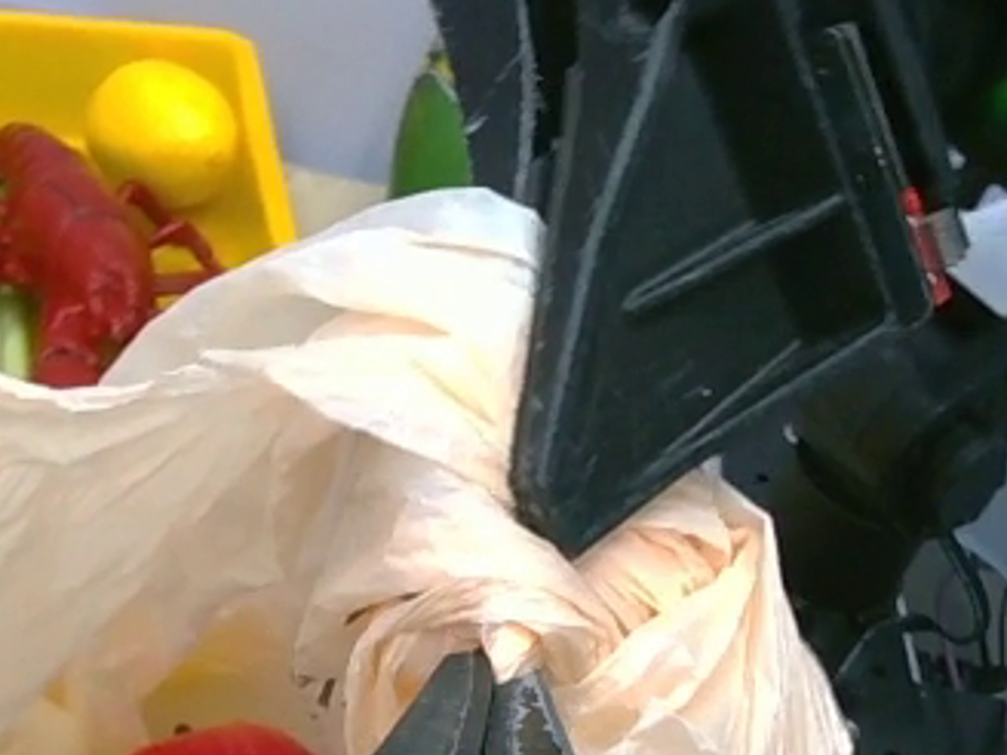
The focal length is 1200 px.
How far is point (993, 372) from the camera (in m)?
0.390
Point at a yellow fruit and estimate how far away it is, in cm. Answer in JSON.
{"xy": [164, 130], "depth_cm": 54.7}
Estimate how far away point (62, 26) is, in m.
0.577
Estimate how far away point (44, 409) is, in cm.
16.6
